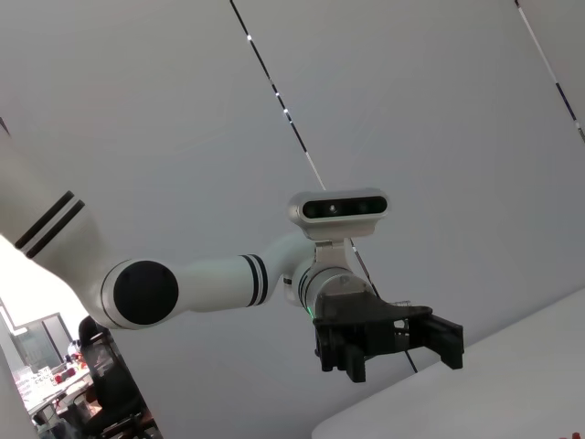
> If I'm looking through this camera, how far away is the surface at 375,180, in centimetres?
88.2cm
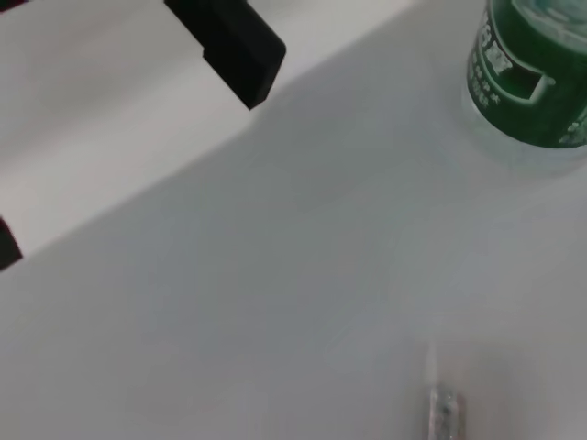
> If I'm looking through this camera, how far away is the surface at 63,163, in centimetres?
24.1cm
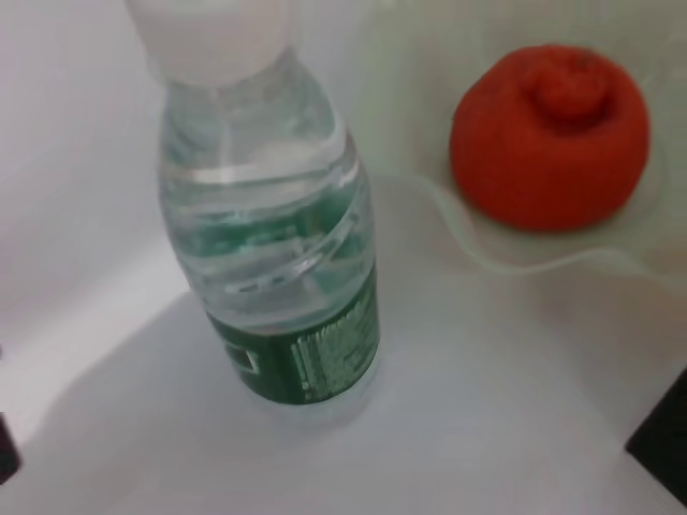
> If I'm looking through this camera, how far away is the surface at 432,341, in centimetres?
27.8cm
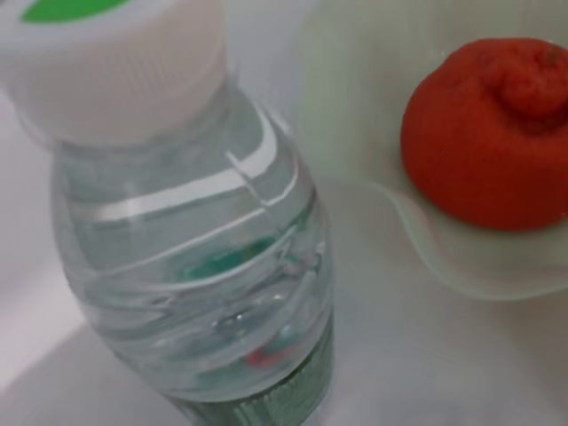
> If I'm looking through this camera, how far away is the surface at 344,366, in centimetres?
21.3cm
